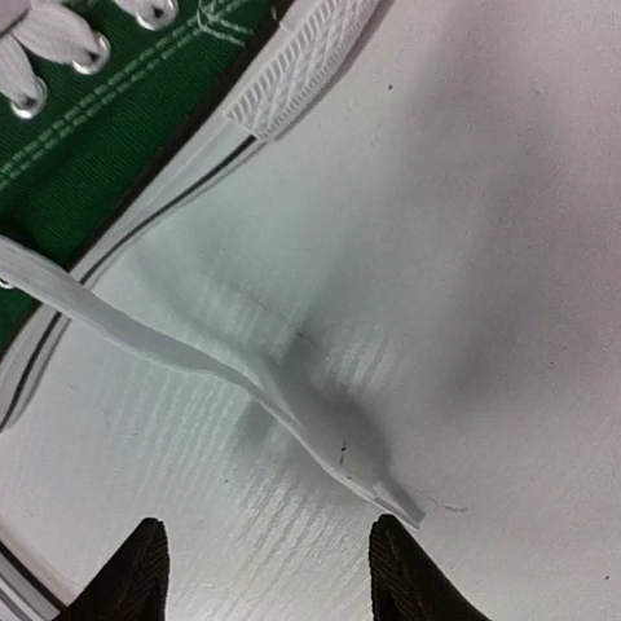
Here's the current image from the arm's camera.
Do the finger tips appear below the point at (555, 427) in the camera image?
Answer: Yes.
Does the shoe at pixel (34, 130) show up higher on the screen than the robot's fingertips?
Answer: Yes.
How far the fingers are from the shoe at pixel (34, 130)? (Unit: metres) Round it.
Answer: 0.11 metres.
